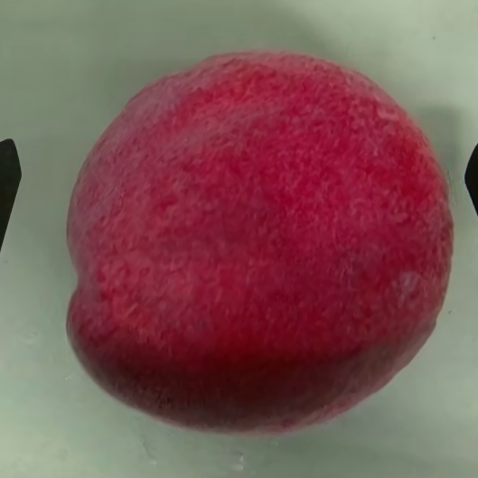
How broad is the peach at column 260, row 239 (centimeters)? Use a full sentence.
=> The width of the peach at column 260, row 239 is 5.9 cm.
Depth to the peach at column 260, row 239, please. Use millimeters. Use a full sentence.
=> Measured from the camera, the peach at column 260, row 239 is 78 mm away.
